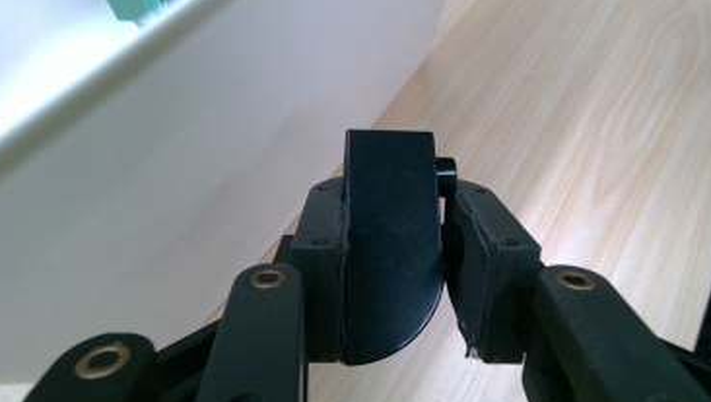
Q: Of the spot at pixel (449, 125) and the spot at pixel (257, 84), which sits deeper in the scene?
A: The spot at pixel (449, 125).
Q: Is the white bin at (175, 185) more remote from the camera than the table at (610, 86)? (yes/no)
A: No.
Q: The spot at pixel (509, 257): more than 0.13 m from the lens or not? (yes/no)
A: No.
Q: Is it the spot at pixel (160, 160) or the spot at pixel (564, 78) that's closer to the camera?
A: The spot at pixel (160, 160).
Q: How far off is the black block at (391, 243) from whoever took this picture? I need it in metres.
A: Roughly 0.091 m.
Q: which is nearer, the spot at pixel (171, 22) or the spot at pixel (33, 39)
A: The spot at pixel (171, 22).
